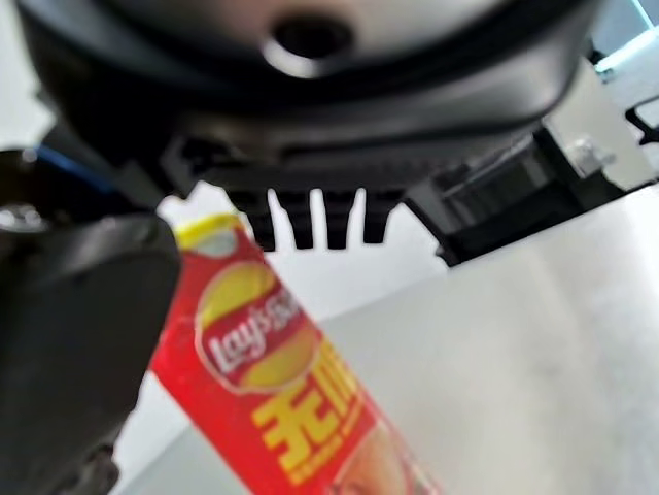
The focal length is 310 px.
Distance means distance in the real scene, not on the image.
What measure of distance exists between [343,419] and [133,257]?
0.338 feet

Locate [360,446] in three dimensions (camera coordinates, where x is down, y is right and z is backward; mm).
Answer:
(77, 13, -128)

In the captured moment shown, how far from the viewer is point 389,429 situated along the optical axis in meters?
0.138

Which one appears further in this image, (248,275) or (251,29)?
(248,275)

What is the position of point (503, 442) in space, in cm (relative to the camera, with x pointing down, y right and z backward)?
(12.6, 11.9, -21.3)

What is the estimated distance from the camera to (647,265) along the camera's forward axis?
267mm

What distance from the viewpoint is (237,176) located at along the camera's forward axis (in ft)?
0.248

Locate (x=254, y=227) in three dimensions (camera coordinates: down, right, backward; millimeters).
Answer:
(-12, -29, -122)

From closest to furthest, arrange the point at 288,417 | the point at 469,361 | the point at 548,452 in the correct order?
1. the point at 288,417
2. the point at 548,452
3. the point at 469,361

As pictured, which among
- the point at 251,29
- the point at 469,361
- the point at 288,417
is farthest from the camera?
the point at 469,361

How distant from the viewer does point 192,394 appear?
108 mm

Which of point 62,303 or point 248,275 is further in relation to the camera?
point 248,275

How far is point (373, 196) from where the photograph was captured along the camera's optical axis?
10.2 cm

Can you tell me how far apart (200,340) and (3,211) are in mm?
66

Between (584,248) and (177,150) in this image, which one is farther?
(584,248)

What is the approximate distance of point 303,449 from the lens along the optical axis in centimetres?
11.5

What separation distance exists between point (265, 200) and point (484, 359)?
0.282 metres

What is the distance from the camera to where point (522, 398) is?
0.237m

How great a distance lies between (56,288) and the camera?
0.166ft

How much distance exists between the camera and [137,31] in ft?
0.138

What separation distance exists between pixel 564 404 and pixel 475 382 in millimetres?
77

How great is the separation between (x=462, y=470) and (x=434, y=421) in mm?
57

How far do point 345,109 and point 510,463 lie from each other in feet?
0.788
